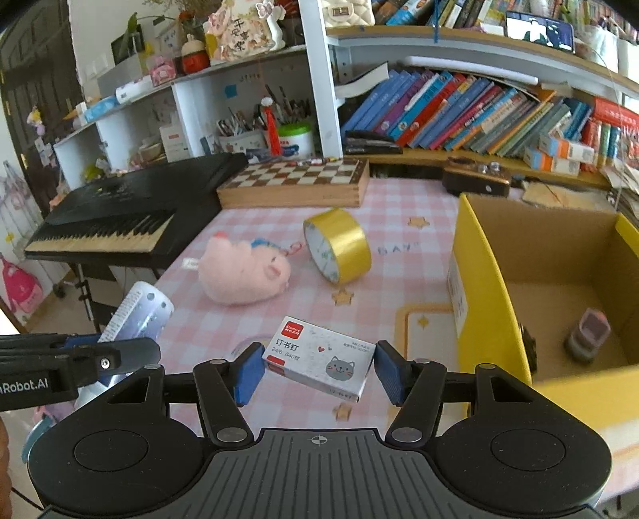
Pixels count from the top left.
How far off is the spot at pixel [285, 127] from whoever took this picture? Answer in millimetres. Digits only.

687

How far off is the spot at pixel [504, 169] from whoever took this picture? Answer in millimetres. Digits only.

475

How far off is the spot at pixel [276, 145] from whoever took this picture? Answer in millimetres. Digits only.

634

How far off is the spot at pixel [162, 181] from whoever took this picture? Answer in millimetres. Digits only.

658

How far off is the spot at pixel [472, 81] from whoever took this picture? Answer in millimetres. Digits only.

487

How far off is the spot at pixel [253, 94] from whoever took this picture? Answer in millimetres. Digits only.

799

